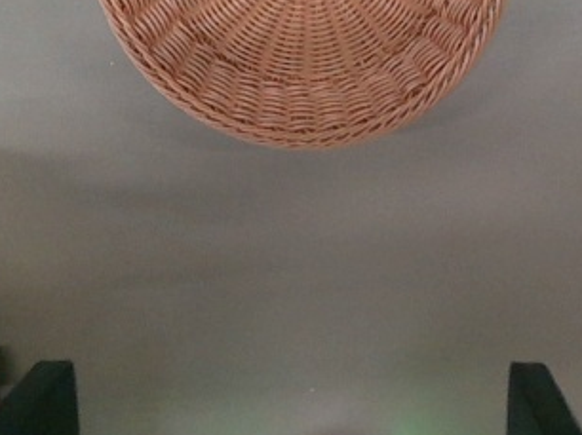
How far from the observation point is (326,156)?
62.1cm

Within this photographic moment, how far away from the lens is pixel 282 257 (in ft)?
2.18

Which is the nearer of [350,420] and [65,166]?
[65,166]

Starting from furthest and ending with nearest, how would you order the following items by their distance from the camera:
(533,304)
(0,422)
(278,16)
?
1. (533,304)
2. (278,16)
3. (0,422)

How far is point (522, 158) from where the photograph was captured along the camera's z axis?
612 millimetres

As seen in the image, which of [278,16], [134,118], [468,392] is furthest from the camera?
[468,392]

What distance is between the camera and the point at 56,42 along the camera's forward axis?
0.59 m

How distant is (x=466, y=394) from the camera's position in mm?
725

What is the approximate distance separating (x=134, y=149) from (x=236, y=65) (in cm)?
11.8

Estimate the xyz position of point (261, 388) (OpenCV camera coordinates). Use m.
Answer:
(-0.026, 0.162, 0.731)

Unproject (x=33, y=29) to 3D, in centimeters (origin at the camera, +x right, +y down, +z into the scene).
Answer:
(-20.2, -14.8, 58.4)

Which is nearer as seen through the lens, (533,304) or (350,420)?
(533,304)

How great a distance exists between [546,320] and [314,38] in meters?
0.34

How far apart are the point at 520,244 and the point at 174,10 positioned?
357 millimetres

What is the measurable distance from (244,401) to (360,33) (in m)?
0.38

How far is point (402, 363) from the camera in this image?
0.71 meters

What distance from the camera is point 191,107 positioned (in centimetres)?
55.4

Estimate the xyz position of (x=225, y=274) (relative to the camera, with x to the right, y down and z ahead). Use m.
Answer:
(-0.057, 0.050, 0.676)

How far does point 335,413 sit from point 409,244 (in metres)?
0.20

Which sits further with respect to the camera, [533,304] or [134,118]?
[533,304]

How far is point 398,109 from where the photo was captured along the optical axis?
54.7 cm

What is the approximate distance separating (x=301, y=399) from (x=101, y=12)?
0.40 meters

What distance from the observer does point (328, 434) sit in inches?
29.65
